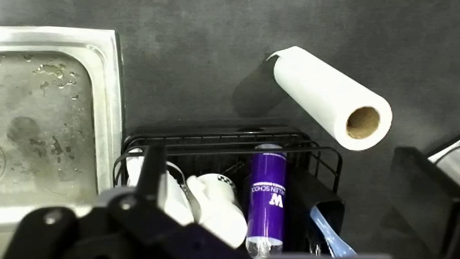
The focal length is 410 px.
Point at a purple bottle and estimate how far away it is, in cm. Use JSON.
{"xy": [267, 201], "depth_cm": 53.1}
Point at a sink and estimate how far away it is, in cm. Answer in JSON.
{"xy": [109, 105], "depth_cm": 59.0}
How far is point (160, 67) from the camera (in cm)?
58.6
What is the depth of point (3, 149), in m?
0.730
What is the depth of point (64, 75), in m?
0.696
